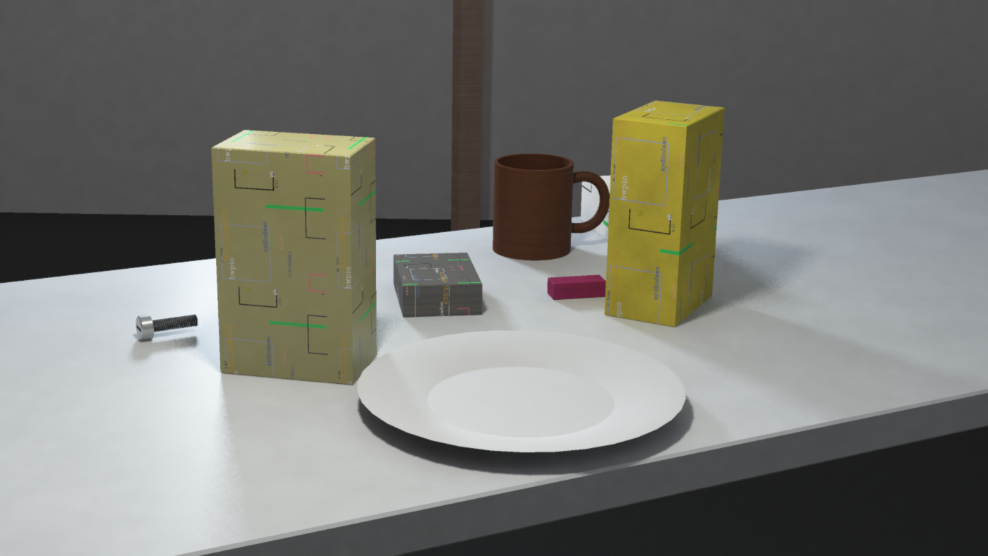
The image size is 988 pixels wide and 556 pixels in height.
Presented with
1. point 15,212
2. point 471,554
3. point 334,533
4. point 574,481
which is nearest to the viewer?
point 334,533

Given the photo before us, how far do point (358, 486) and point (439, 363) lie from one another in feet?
0.627

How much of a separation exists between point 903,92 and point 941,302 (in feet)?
10.034

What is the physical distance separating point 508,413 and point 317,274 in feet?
0.545

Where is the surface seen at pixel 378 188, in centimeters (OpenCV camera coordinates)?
(-33.8, -26.1, 420.5)

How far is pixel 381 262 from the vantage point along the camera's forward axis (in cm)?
131.4

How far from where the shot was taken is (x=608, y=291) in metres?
1.173

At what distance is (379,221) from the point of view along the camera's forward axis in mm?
4202

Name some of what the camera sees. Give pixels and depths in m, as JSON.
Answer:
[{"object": "mug", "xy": [539, 205], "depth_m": 1.312}]

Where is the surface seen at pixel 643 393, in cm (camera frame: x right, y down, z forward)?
(10.3, 7.9, 98.9)

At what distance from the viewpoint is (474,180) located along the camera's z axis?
401.1cm

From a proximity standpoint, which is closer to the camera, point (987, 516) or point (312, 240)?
point (312, 240)

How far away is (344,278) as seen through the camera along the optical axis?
99.9 centimetres

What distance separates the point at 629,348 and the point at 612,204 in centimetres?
14.3

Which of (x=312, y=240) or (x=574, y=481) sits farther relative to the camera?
(x=312, y=240)

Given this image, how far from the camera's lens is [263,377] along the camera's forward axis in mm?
1034

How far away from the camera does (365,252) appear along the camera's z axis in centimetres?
102.9

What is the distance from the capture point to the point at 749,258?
1347mm
